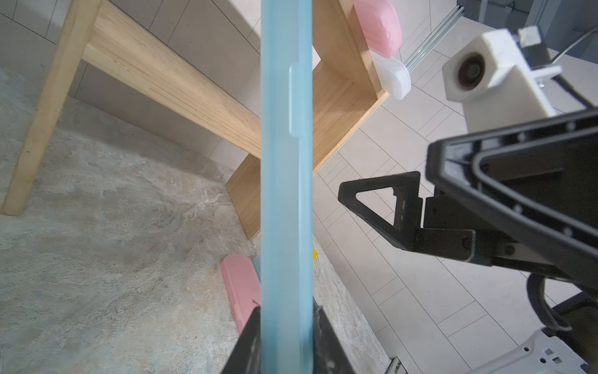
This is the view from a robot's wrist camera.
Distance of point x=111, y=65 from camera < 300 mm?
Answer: Yes.
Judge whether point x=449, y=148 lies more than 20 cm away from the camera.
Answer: No.
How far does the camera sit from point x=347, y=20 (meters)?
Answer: 0.268 m.
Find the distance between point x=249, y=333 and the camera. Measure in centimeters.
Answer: 7.4 cm.
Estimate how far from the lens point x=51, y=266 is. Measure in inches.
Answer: 9.0 in.
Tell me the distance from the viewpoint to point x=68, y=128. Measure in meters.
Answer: 0.356 m.
